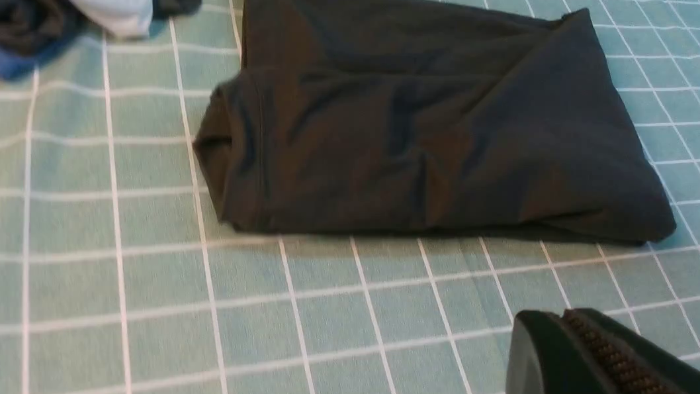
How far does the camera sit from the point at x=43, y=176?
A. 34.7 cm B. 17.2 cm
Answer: A
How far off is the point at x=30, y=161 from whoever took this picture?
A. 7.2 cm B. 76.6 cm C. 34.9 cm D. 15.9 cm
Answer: C
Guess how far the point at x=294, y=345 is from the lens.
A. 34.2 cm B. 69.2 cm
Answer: A
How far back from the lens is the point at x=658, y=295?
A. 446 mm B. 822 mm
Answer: A
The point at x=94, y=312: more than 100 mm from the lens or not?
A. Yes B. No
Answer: A
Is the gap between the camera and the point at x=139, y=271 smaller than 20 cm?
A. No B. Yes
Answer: A
